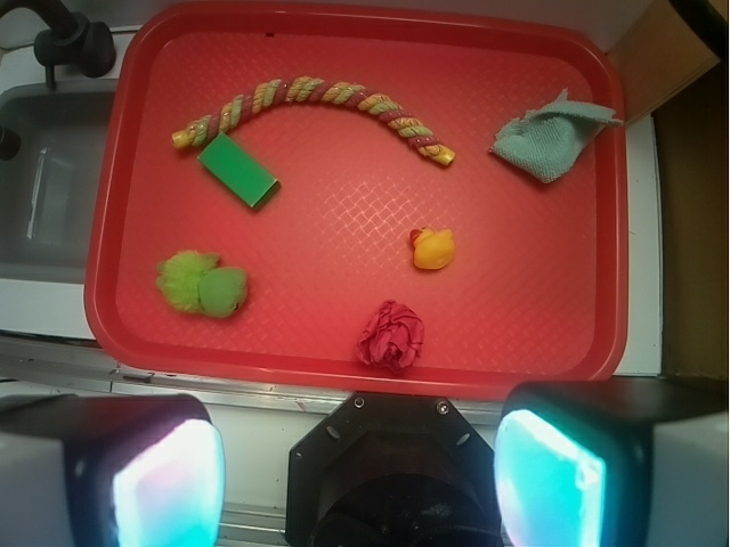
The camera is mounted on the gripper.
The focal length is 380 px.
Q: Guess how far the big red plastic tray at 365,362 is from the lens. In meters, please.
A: 0.261 meters.
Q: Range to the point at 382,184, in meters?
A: 0.297 meters.
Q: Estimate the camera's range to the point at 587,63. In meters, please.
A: 0.299 meters.
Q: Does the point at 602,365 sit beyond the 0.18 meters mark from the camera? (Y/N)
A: Y.
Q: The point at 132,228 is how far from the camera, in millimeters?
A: 299 millimeters.
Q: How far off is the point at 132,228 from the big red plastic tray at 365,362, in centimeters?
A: 21.5 centimeters.
